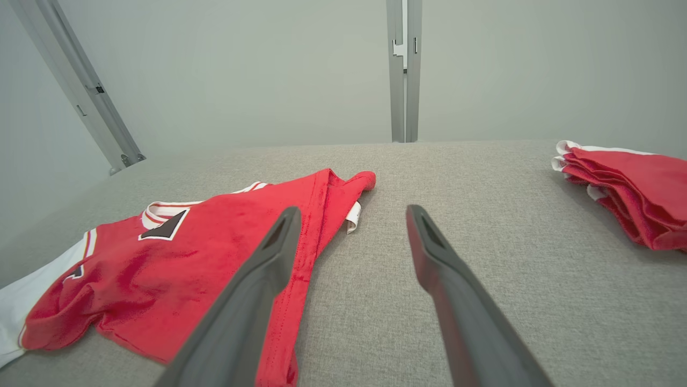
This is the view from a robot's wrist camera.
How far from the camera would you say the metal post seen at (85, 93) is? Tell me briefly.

Depth: 0.811 metres.

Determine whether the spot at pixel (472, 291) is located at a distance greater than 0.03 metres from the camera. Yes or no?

Yes.

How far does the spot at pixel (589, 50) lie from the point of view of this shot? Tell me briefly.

The depth is 0.570 metres.

